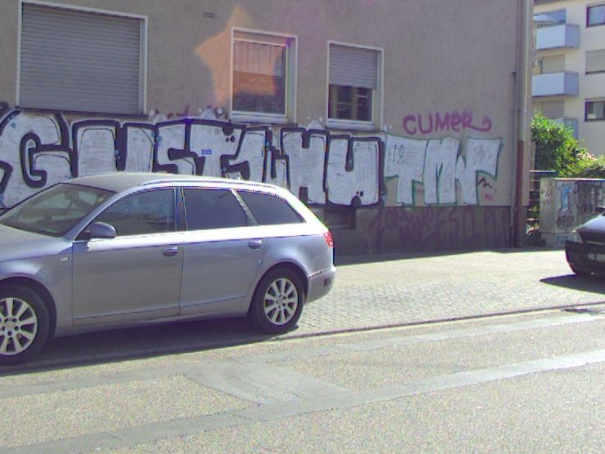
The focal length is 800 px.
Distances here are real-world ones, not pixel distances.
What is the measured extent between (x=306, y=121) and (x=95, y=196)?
763 cm

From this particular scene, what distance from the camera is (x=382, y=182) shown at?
51.0 feet

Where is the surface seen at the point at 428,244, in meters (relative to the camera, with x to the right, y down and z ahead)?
(2.29, 0.30, 16.39)

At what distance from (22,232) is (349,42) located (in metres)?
9.61

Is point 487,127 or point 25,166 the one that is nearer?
point 25,166

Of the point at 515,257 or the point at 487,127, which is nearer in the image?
the point at 515,257

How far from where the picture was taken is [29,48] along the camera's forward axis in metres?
10.6

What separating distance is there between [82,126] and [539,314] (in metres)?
6.28

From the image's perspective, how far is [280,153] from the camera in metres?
13.9

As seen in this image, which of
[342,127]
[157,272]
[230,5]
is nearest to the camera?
[157,272]

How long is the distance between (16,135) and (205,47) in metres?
3.47

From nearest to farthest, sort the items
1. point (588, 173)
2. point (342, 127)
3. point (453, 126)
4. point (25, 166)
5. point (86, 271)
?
point (86, 271)
point (25, 166)
point (342, 127)
point (453, 126)
point (588, 173)

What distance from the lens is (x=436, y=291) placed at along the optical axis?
10811mm

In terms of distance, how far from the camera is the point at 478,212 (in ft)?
57.5

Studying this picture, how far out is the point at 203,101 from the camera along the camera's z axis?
12634mm

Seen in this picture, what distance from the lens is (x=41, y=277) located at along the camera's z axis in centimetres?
628

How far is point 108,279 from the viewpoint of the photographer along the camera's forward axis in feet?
22.0

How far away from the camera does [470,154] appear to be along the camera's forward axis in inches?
677

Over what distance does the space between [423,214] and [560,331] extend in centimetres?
771

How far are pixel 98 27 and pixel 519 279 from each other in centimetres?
699

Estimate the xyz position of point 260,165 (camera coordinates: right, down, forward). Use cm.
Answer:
(-71, -98, 1350)

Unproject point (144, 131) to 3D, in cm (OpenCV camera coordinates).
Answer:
(-239, -138, 1195)
